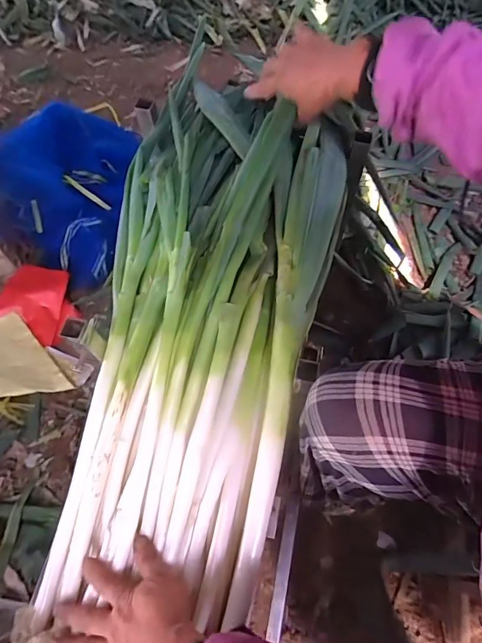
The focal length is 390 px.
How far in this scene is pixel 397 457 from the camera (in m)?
0.34

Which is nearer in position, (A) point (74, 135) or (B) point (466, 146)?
(B) point (466, 146)

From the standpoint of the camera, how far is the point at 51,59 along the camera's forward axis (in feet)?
5.27

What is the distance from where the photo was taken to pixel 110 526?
19.05 inches

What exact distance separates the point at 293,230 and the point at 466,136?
221mm

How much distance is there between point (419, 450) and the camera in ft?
1.10

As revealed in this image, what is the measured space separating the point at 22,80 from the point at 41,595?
5.558ft

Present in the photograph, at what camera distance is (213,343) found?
0.48 m

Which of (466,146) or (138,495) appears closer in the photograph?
(466,146)

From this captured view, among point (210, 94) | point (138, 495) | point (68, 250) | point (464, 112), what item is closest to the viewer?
point (464, 112)

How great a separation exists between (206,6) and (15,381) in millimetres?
1740

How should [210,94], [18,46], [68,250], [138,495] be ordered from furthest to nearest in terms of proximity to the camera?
[18,46]
[68,250]
[210,94]
[138,495]

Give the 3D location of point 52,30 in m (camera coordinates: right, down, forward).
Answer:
(-0.782, -1.213, 1.647)

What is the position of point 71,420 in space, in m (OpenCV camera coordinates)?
(-0.352, 0.205, 0.854)

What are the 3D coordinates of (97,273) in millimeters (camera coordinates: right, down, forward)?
(-351, -120, 988)

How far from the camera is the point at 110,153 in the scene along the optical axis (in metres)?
1.07

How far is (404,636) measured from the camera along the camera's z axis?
664 millimetres

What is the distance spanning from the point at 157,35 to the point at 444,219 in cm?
143.1

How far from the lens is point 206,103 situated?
567mm

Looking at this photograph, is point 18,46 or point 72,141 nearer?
point 72,141

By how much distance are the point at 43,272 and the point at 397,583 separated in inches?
38.21

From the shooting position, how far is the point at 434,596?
0.68 meters

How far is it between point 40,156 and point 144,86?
0.81m
